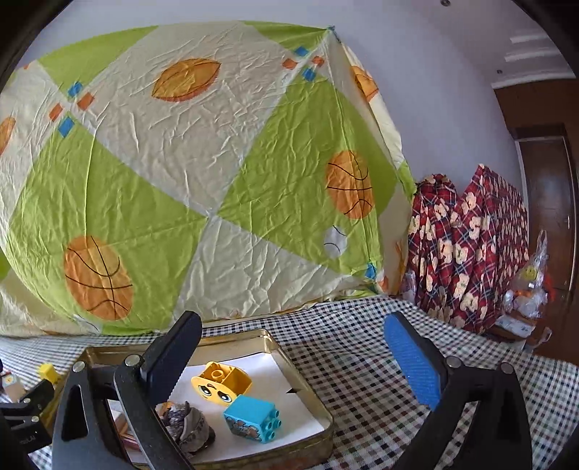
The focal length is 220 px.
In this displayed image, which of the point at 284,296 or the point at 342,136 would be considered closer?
the point at 284,296

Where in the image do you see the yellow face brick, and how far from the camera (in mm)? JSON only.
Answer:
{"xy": [220, 385], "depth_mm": 180}

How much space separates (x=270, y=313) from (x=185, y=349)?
0.36 metres

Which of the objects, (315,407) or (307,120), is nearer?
(315,407)

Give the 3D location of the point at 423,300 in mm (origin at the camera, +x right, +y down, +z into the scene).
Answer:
(369, 146, 537)

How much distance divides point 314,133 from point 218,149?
21.1 cm

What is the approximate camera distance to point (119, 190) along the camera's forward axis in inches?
11.34

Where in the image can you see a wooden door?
(550,216)

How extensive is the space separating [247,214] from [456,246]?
0.60 metres

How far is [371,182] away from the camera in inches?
20.29

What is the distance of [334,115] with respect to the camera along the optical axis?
0.46m

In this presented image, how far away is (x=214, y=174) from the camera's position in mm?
361

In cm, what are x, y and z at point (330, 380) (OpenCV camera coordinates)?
(4.8, 16.4, 23.9)

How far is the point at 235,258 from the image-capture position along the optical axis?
38.9 cm

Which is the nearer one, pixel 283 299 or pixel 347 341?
pixel 347 341

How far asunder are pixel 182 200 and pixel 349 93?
0.49 metres

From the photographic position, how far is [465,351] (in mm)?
225

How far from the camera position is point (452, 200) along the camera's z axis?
596 millimetres

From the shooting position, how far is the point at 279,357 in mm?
255
